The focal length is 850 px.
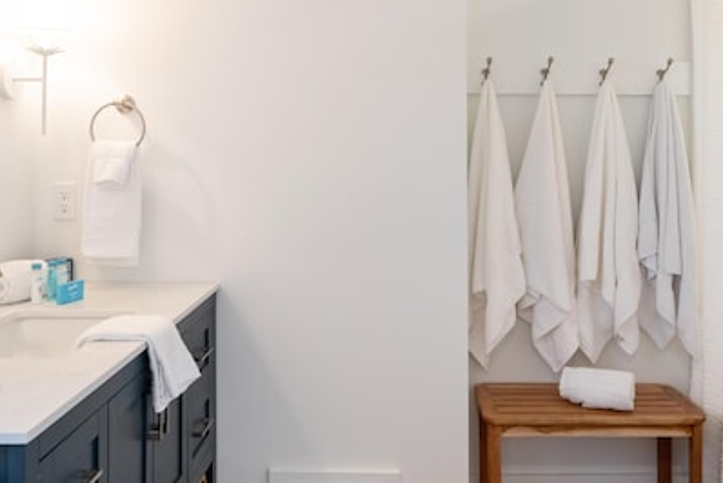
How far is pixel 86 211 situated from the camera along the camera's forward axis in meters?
2.64

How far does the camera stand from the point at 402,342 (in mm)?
2738

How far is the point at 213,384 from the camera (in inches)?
106

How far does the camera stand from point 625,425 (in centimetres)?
266

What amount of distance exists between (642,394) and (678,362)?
0.28 metres

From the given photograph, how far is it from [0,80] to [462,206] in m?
1.44

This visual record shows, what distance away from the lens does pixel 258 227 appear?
2740mm

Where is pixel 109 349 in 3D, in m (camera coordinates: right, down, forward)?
(-0.53, 0.23, 1.78)

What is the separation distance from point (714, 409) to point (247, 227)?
1.65 metres

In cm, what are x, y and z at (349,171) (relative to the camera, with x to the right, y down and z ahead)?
(-4, -22, 272)

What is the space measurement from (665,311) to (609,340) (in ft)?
0.75

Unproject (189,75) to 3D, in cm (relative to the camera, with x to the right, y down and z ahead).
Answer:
(-55, -53, 272)

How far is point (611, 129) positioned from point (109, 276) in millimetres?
1772

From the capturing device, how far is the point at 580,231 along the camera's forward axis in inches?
117

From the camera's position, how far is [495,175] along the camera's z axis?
2.94 m

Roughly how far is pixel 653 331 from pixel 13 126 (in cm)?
226

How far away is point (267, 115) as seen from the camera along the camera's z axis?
2.73 m

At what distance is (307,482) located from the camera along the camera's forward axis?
2738mm
